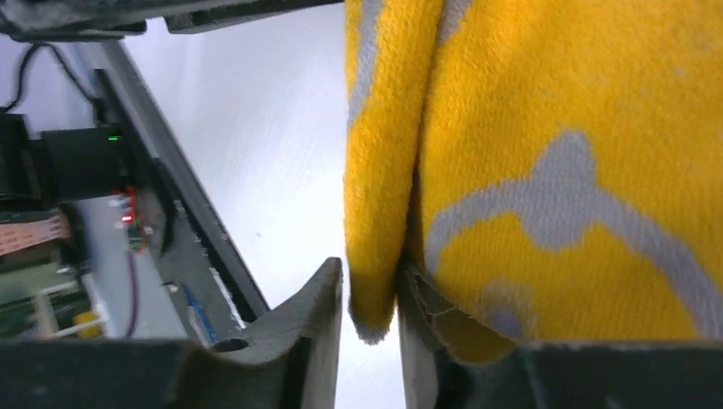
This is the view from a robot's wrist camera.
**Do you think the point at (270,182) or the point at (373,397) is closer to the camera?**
The point at (373,397)

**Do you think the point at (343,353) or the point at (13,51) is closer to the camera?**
The point at (343,353)

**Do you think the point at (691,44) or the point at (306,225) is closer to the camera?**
The point at (691,44)

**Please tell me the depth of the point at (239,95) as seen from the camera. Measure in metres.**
0.230 m

